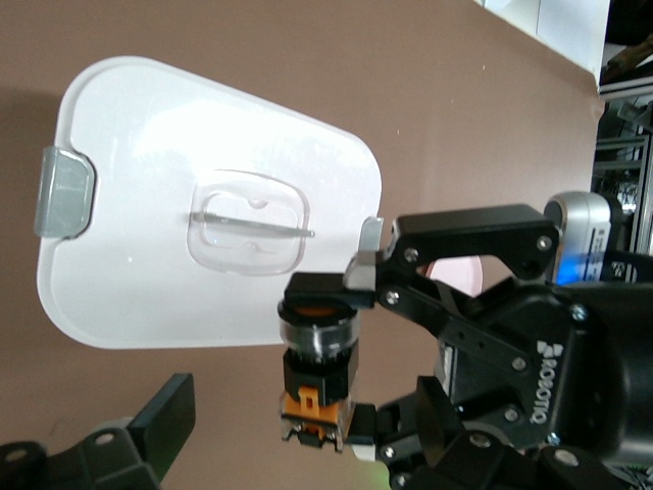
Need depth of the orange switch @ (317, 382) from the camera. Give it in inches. Estimated at 7.2 inches.
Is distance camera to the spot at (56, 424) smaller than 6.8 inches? No
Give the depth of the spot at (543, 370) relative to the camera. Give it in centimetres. 17.2 centimetres or so.
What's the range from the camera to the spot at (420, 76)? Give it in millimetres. It's roughly 710 millimetres from the lens.
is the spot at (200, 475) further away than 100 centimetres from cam No
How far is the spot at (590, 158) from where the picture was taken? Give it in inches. I'd estimate 46.3 inches.
